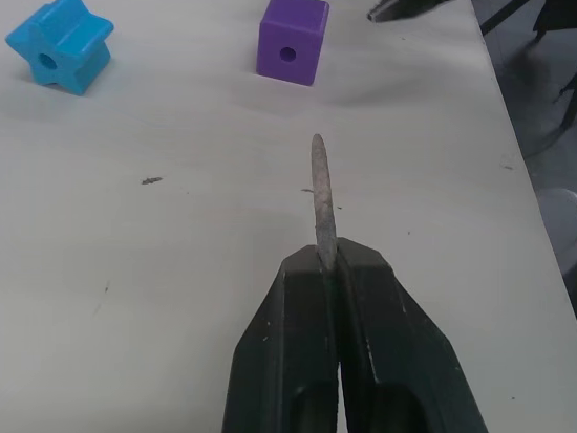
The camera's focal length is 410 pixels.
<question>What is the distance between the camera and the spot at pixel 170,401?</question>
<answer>11.7 centimeters.</answer>
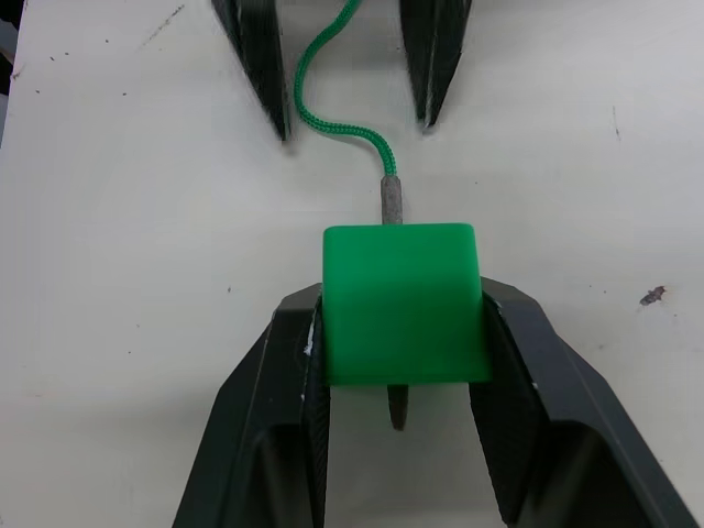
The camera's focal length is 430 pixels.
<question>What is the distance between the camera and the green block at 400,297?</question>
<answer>7.5 centimeters.</answer>
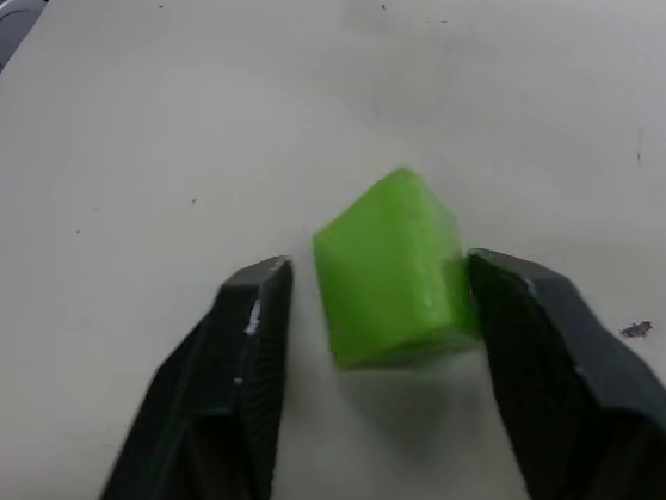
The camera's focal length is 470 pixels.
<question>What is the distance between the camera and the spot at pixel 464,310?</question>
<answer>8.1 centimeters.</answer>
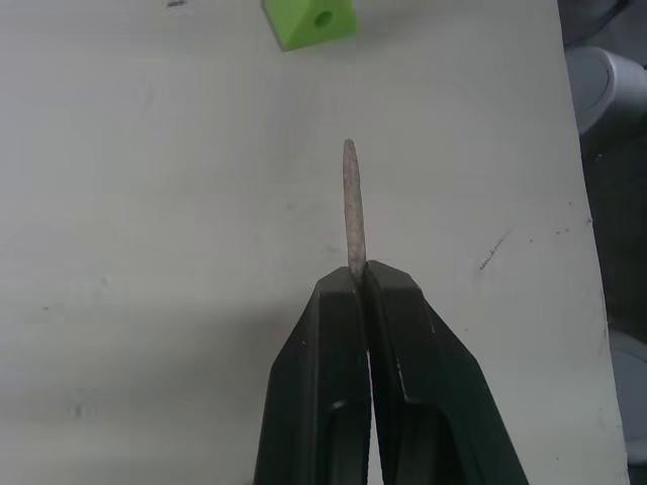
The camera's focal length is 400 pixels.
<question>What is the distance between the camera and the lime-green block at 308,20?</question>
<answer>14.5 centimeters.</answer>
